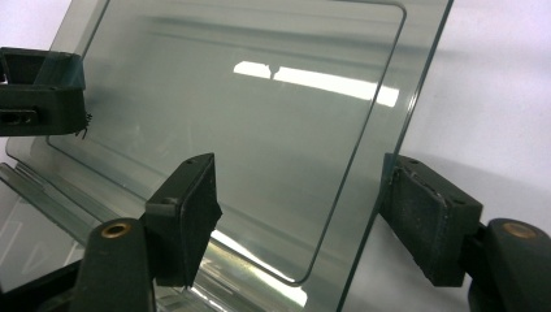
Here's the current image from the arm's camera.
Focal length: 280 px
**Question:** Looking at this photo, is point x=416, y=128 or the lid at pixel x=247, y=130 farther from where the picture was taken?
**Answer:** The more distant is the lid at pixel x=247, y=130.

**Question:** I want to know how far the lid at pixel x=247, y=130 is from point x=346, y=246. (in mm)
**Answer:** ~72 mm

**Question:** What depth does the camera see point x=425, y=254 at? (in mm)
**Answer:** Point x=425, y=254 sits about 70 mm away.

